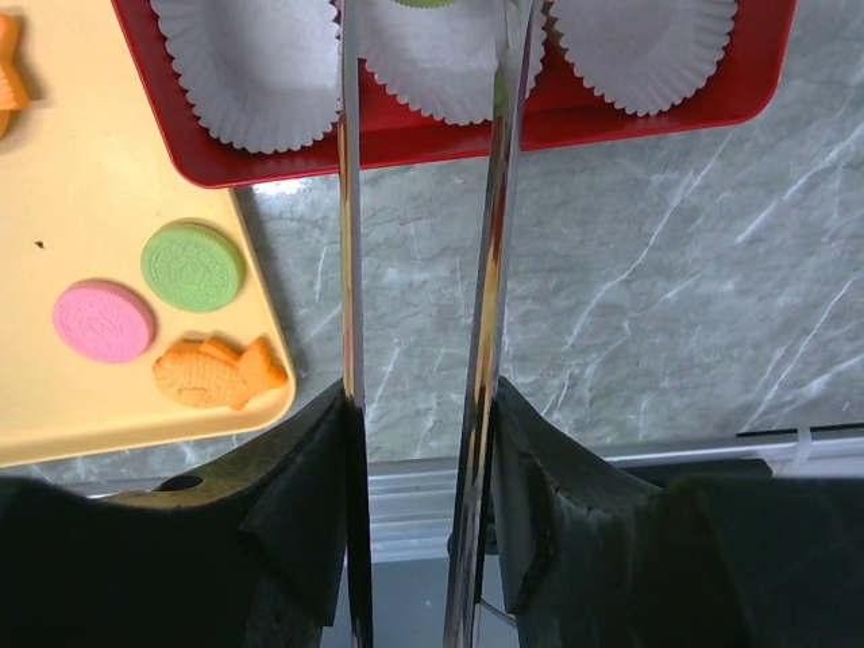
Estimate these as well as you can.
**Suppose the orange cookie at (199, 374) moved straight down the image without any sideways drift. Would it end up in the left half of the frame?**
yes

**For 'the gripper does not have the orange cookie on its ___ side' to be inaccurate in the camera view, which word goes in the blank, left or right?**
left

